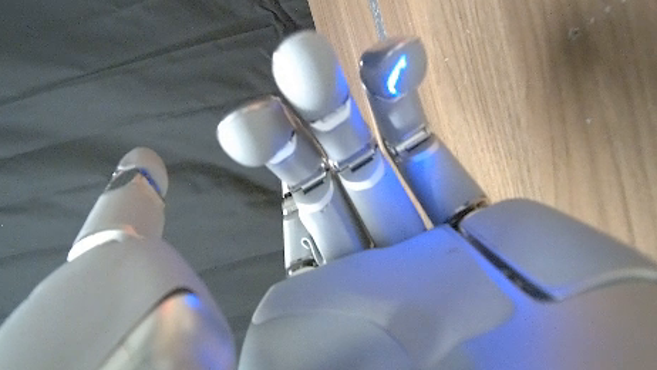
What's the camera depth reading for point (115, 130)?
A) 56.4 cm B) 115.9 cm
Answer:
A)
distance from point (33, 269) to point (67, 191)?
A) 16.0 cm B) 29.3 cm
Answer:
A)
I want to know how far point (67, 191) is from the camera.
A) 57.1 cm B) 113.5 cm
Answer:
A)
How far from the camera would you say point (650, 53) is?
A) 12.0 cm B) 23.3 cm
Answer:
A)
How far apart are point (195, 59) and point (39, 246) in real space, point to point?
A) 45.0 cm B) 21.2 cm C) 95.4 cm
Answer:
A)
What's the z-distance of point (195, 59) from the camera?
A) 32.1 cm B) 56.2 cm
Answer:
B)
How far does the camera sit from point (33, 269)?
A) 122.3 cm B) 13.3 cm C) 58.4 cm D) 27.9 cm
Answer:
C)
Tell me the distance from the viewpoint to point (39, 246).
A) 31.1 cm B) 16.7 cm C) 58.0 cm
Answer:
C)
